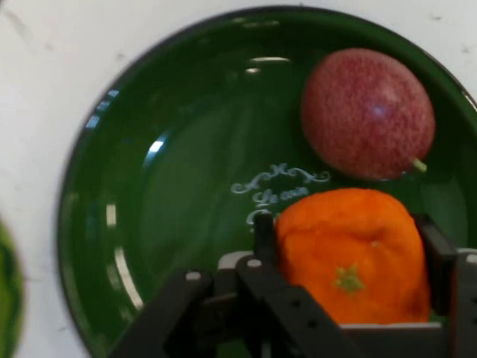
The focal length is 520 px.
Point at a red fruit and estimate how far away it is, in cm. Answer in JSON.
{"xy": [368, 118], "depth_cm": 23.5}
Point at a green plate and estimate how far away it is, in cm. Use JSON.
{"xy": [191, 145], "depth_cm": 30.0}
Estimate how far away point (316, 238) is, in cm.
16.1
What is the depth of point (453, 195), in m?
0.27
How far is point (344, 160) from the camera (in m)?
0.25
